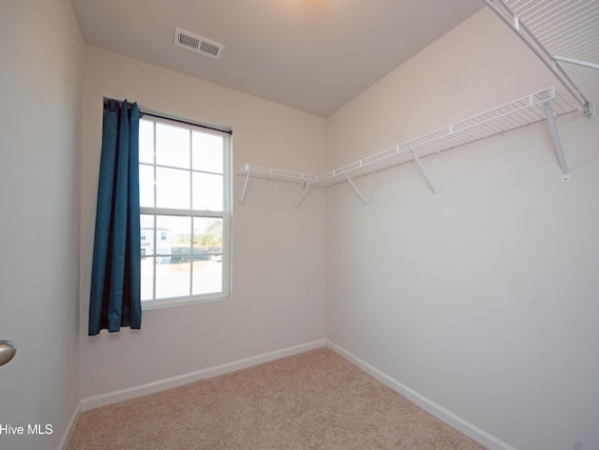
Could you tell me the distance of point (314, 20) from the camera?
1680mm

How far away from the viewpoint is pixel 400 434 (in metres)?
1.62

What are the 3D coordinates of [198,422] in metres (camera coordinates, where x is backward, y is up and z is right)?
(-1.69, -1.32, -0.68)

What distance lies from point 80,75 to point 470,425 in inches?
136

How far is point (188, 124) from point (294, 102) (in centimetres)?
108

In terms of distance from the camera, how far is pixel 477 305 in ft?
5.25

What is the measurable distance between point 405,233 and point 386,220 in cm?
21

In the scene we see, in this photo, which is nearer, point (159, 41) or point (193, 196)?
point (159, 41)

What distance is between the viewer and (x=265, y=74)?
221 centimetres

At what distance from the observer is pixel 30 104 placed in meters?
1.09

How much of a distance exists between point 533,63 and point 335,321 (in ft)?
8.19

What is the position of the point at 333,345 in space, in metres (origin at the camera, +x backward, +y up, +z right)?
(-2.76, -1.30, 0.36)

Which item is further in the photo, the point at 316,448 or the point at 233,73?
the point at 233,73

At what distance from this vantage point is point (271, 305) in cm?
256

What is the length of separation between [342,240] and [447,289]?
1.12 meters

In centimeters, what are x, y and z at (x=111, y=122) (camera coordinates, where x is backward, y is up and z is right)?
(-185, 76, -140)

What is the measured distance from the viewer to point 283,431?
1635 mm

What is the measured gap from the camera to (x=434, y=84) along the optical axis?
184cm

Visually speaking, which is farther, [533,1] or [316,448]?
[316,448]

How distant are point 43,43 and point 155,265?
150 centimetres

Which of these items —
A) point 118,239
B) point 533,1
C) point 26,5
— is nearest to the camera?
point 533,1

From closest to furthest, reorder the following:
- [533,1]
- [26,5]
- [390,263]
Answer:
[533,1] → [26,5] → [390,263]

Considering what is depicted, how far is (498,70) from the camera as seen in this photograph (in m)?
1.52
